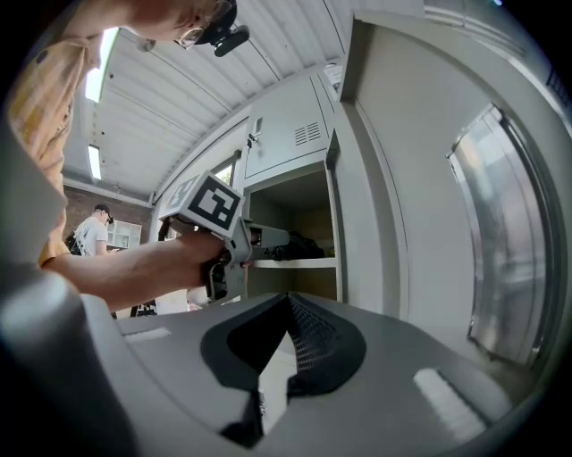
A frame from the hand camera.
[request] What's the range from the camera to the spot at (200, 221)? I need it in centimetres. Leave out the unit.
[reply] 12.8
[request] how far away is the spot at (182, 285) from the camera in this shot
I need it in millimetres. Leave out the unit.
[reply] 135
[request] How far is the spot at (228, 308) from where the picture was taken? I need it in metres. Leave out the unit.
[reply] 0.076
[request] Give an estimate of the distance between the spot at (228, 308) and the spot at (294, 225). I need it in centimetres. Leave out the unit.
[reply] 62.5
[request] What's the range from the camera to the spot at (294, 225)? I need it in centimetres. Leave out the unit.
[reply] 69.4
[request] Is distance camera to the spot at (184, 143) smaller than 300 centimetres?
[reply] Yes.
